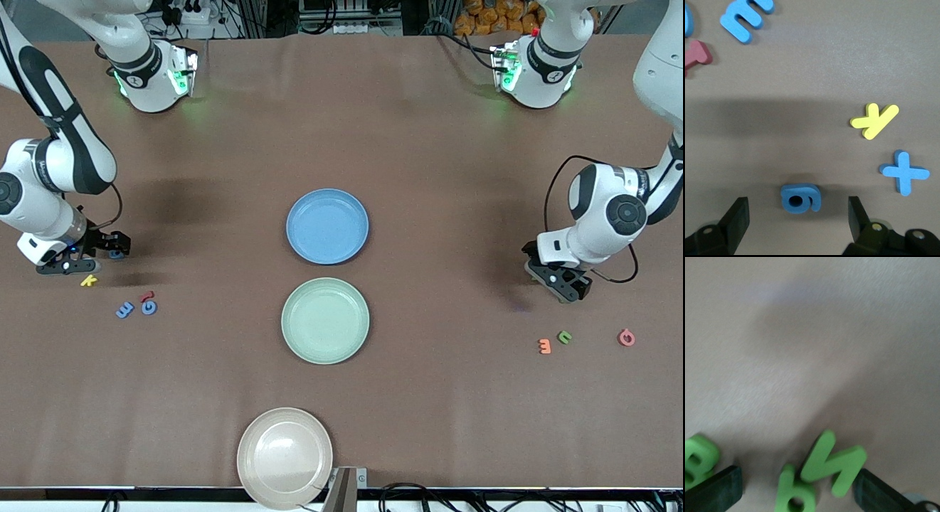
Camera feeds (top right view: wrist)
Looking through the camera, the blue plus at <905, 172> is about 16.3 cm away.
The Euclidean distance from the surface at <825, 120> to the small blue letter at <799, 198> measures 7.0 cm.
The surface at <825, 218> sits 17.8 cm from the camera.
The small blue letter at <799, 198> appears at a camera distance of 17.5 cm.
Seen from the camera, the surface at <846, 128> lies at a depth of 16.4 cm.
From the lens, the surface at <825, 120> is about 16.3 cm away.
